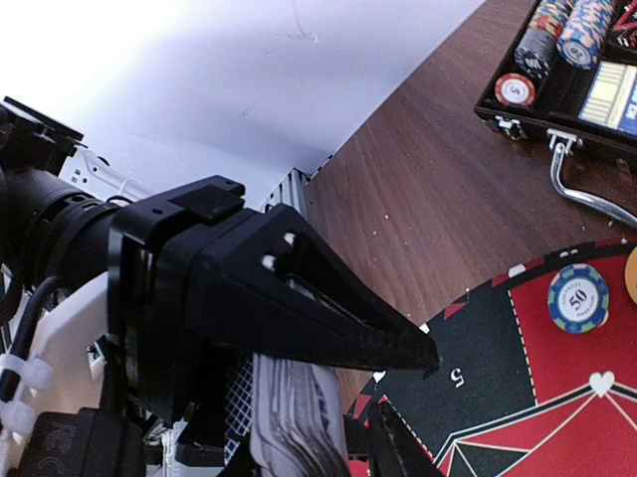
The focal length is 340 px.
The camera sees the blue chip located at (577, 296) at a depth of 16 centimeters.
Point (324, 265) has a depth from the camera of 12 centimeters.
Looking through the camera, the mat located at (557, 422) is about 15 centimeters away.
From where the picture was taken, point (569, 303) is about 16 centimeters away.
